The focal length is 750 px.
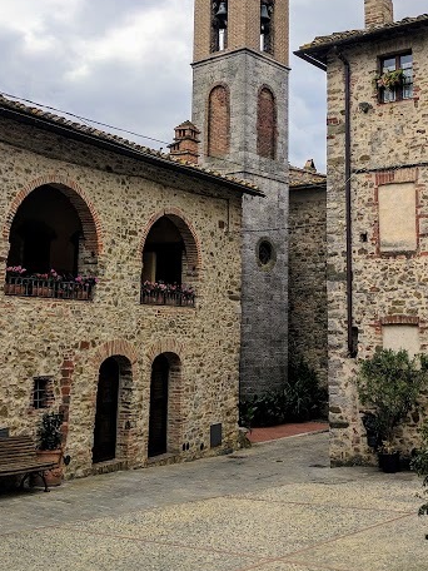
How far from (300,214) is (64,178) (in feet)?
41.4

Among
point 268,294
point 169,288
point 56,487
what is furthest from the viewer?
point 268,294

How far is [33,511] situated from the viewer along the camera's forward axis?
10.8 m

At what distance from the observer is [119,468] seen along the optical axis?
1454 cm

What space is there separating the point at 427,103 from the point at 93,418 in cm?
837

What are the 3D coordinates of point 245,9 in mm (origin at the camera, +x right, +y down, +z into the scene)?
(1043, -9247, 24458)

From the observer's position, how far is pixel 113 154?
14.2 meters

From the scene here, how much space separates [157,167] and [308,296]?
10.8m

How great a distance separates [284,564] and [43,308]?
269 inches

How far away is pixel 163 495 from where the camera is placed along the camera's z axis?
12049 millimetres

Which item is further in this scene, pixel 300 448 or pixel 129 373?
pixel 300 448

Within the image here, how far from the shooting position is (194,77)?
84.7 feet

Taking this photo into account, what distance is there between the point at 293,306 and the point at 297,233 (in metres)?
2.39

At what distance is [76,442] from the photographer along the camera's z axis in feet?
44.4

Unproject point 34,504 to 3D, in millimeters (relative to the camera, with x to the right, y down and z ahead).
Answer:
(-2531, 3069, 11343)

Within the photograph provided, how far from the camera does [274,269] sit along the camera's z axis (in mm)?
23968

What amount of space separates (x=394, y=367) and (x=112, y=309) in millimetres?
5243

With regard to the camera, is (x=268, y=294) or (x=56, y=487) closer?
(x=56, y=487)

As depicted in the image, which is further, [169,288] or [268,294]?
[268,294]

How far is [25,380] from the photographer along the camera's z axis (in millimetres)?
12580

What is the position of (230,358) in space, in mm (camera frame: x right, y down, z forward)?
(391, 1620, 17180)

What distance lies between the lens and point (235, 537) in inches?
345

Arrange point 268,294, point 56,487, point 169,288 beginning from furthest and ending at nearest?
point 268,294 → point 169,288 → point 56,487
